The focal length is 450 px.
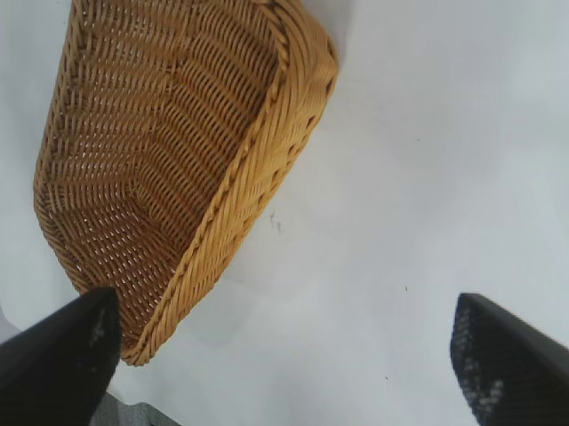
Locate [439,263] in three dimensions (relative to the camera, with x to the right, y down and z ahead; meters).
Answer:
(0.087, 0.034, 0.263)

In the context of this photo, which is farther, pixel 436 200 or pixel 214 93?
pixel 214 93

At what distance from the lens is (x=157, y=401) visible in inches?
18.58

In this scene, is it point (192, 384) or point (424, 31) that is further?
point (192, 384)

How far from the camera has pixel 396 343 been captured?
0.940 feet

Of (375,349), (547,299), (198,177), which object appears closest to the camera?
(547,299)

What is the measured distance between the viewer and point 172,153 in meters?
0.382

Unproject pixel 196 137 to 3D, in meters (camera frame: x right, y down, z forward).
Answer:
(-0.073, -0.053, 0.363)

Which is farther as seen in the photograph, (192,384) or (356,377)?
(192,384)

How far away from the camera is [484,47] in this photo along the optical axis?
235 mm

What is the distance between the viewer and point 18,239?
0.595 metres

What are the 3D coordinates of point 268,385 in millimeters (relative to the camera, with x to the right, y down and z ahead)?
(-15, 145, 363)

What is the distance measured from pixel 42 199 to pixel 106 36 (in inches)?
5.44

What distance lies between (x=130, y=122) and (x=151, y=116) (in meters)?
0.018

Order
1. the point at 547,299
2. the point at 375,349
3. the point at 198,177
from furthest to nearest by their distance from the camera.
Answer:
the point at 198,177, the point at 375,349, the point at 547,299

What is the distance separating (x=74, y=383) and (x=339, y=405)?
259 mm

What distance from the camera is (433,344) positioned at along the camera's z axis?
0.893ft

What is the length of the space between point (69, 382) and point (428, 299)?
8.56 inches

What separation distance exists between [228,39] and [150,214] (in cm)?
16.6

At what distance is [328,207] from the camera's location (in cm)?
30.3

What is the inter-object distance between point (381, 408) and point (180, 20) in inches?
12.05

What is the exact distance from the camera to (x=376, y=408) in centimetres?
30.2

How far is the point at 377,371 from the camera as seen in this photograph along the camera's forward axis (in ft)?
0.978
